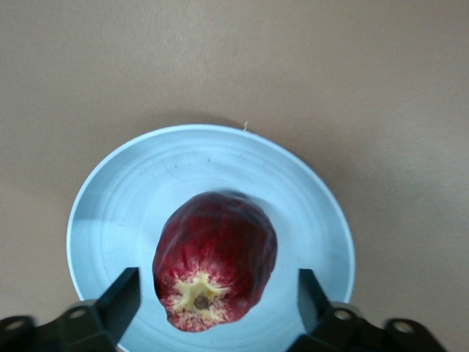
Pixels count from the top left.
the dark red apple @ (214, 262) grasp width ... 72 mm.
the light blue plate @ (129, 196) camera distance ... 207 mm.
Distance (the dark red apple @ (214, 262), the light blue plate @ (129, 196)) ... 104 mm.
